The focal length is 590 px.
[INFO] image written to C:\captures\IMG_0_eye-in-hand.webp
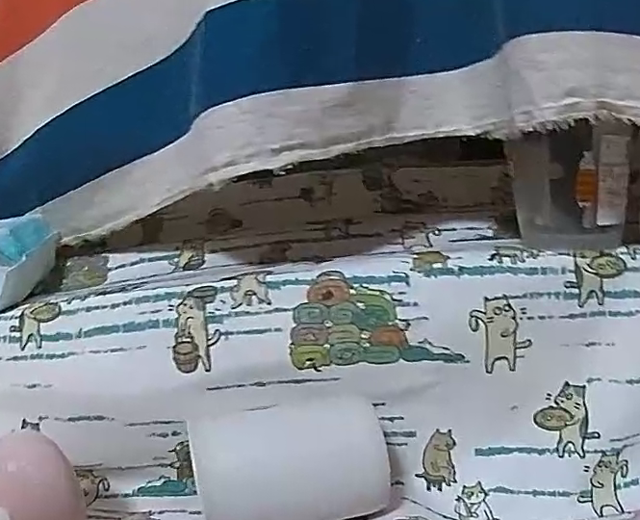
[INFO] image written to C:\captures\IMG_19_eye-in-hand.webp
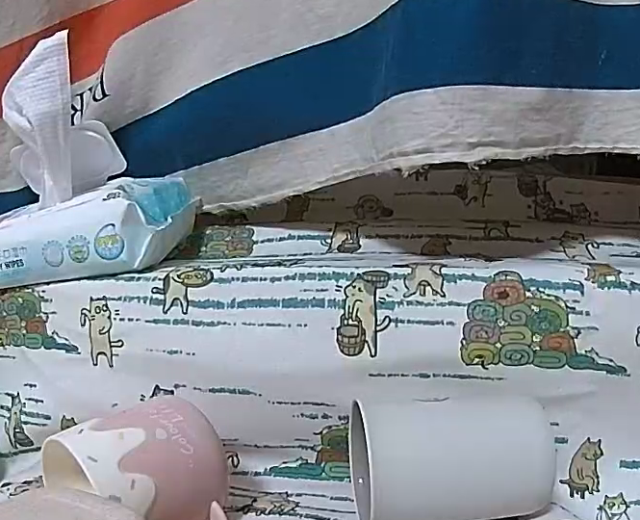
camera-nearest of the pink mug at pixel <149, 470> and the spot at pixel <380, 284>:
The pink mug at pixel <149, 470>
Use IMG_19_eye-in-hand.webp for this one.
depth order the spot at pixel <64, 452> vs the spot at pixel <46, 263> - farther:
The spot at pixel <46, 263>
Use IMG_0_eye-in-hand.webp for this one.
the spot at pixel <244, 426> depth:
31.9 cm
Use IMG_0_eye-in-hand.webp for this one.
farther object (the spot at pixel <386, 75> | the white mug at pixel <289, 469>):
The spot at pixel <386, 75>
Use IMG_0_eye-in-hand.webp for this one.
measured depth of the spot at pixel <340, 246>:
45.6 cm
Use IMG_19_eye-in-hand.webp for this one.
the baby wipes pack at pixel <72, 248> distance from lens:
42.0 cm
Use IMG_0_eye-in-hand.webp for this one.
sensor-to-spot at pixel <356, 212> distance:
53.1 cm
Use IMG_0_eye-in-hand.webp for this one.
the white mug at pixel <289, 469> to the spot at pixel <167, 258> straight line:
24.0 cm
